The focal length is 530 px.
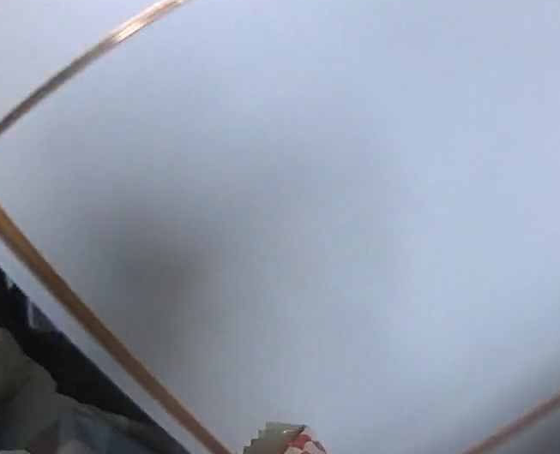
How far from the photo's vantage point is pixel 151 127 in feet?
1.138

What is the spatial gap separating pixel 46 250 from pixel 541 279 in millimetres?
434

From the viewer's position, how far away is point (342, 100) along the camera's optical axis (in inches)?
14.42

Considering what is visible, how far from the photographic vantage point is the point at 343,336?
442 millimetres

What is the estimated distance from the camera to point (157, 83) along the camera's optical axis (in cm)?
33.7

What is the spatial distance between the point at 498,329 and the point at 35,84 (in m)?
0.452

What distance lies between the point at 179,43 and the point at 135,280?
0.569 ft

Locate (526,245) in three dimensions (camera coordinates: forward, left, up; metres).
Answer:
(0.446, -0.222, -0.009)

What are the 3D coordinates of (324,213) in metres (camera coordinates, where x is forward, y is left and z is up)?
(0.397, -0.033, 0.010)

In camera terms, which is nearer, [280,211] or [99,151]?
[99,151]

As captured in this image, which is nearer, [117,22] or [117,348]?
[117,22]

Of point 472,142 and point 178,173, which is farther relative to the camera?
point 472,142

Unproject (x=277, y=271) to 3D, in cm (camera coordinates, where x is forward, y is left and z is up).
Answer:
(40.7, 0.2, -3.4)

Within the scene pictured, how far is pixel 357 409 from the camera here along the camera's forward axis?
47.9 cm

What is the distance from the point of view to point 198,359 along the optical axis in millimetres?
421

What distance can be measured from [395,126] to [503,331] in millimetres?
243

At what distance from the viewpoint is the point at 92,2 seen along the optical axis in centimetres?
30.7

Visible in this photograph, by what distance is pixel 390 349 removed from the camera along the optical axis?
18.07 inches

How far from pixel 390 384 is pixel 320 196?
204 mm

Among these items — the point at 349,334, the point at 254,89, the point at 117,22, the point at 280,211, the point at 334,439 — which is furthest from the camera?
the point at 334,439

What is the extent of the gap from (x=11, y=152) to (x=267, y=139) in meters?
0.177

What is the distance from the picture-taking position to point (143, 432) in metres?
0.536

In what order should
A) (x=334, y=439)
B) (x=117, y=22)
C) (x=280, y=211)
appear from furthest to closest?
(x=334, y=439)
(x=280, y=211)
(x=117, y=22)
